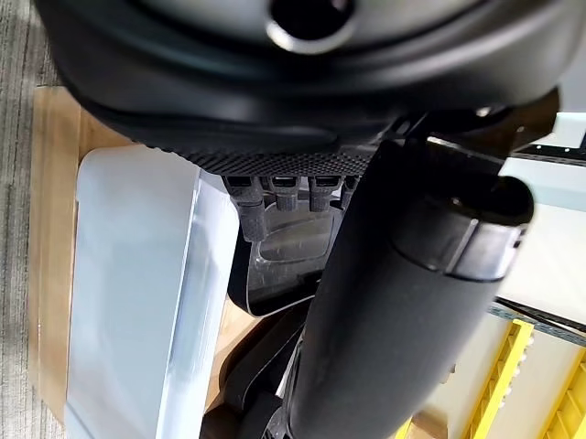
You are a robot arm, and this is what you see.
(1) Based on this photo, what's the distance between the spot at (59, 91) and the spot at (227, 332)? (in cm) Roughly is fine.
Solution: Approximately 45 cm.
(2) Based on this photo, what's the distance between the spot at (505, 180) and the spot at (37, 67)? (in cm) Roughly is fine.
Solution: Approximately 60 cm.
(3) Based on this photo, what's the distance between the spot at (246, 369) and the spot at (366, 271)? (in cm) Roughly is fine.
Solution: Approximately 35 cm.
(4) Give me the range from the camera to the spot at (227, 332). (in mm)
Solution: Approximately 351 mm.
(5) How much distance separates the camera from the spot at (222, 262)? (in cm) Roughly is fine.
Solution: Approximately 23 cm.
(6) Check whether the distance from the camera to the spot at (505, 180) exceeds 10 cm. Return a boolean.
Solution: False
